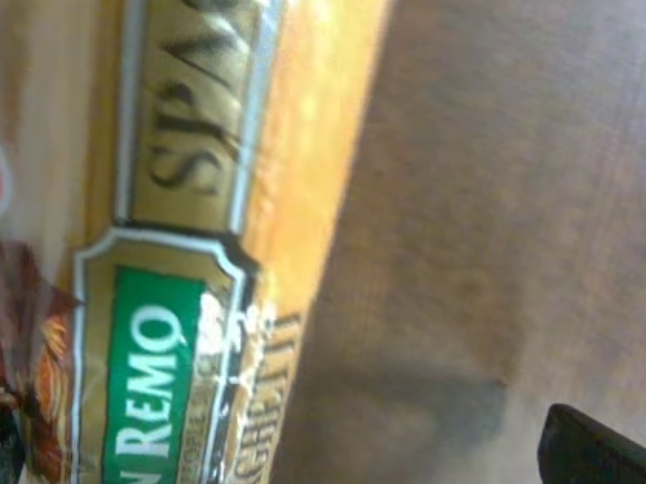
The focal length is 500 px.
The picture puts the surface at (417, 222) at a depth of 9.4 cm.
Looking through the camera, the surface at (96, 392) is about 7.4 cm away.
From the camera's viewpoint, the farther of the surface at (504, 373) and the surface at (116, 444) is the surface at (504, 373).
